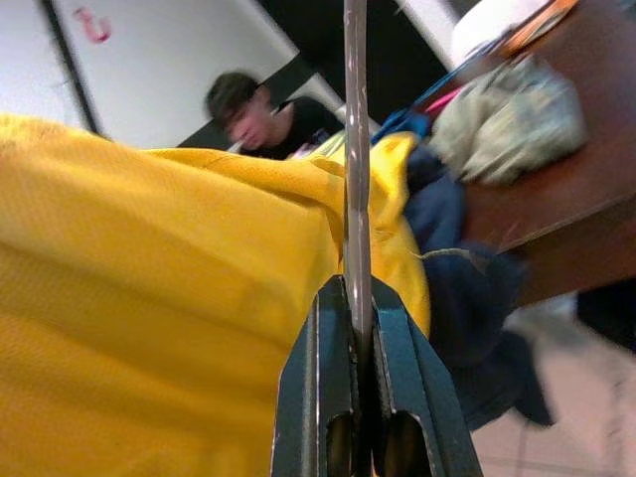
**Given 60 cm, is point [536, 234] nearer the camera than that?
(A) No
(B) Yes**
(B) Yes

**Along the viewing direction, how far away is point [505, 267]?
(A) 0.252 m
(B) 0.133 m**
(A) 0.252 m

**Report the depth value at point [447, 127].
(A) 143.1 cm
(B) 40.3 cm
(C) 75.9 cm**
(B) 40.3 cm

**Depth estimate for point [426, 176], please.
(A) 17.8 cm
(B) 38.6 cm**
(B) 38.6 cm

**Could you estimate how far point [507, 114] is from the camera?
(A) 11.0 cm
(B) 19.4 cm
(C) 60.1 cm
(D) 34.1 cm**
(D) 34.1 cm

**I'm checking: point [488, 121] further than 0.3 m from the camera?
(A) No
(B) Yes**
(B) Yes

